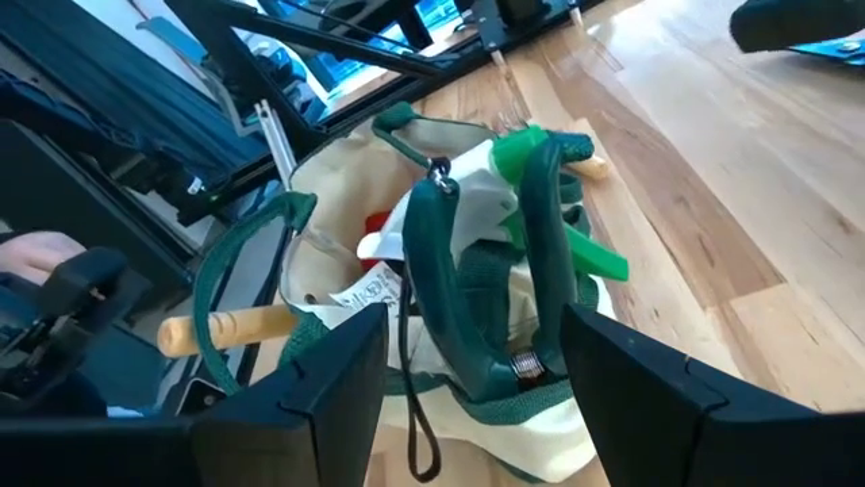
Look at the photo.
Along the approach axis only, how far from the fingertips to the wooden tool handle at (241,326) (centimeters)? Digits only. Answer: 7.4
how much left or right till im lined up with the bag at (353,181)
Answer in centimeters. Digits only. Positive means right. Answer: -6.8
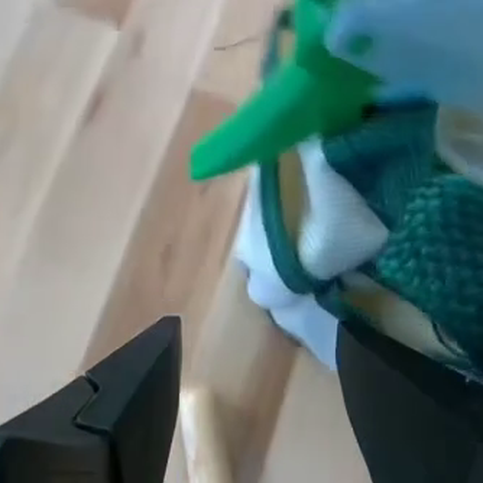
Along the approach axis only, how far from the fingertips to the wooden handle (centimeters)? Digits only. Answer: 6.3
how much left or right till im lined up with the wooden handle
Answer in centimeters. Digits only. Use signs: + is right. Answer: -1.6
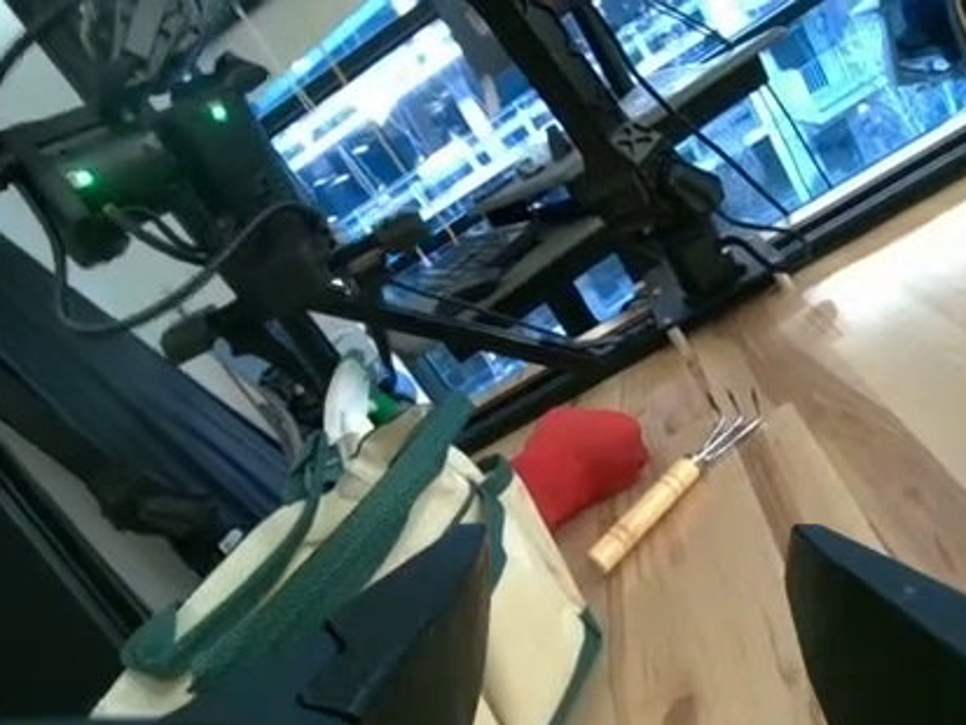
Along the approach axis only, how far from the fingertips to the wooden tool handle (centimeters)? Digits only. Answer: 30.8
